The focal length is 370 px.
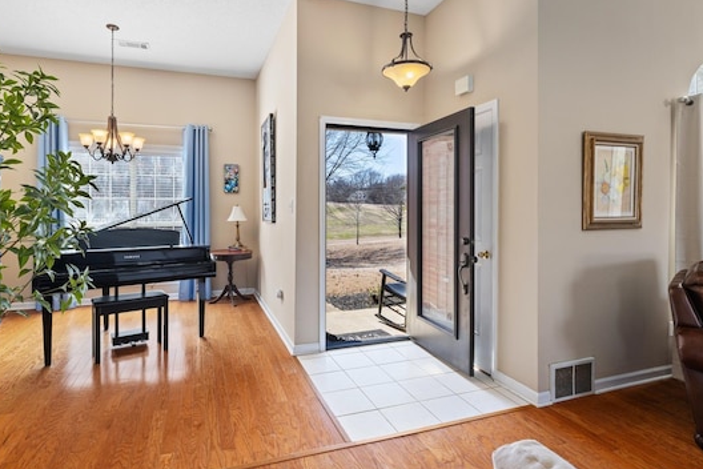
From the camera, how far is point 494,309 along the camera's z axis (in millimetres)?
2982

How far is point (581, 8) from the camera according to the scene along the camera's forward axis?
2.62 meters

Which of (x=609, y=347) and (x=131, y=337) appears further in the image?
(x=131, y=337)

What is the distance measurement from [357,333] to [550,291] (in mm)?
2097

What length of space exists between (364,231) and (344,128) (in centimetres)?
270

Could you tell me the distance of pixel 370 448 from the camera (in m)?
2.13

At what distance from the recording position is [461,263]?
3.01m

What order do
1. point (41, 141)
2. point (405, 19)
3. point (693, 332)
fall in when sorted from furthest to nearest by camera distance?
1. point (41, 141)
2. point (405, 19)
3. point (693, 332)

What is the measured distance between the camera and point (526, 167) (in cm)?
264

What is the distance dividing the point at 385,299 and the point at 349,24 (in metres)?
3.61

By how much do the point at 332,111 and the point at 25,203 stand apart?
257cm

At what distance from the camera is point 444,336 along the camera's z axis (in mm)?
3285

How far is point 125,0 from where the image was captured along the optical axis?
316cm

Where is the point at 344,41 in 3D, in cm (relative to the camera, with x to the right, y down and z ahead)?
(-8, -181, 336)

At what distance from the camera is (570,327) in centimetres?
274

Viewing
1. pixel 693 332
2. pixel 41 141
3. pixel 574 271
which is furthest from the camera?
pixel 41 141

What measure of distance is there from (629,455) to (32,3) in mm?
5660

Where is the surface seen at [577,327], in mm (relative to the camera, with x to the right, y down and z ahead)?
(1570, 640, 2761)

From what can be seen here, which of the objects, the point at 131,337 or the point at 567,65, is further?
the point at 131,337

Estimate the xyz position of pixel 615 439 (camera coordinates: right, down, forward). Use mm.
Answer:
(1497, 1160, 2299)

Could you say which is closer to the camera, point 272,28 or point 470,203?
point 470,203

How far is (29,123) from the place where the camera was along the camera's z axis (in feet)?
3.81

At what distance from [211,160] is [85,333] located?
8.95 ft
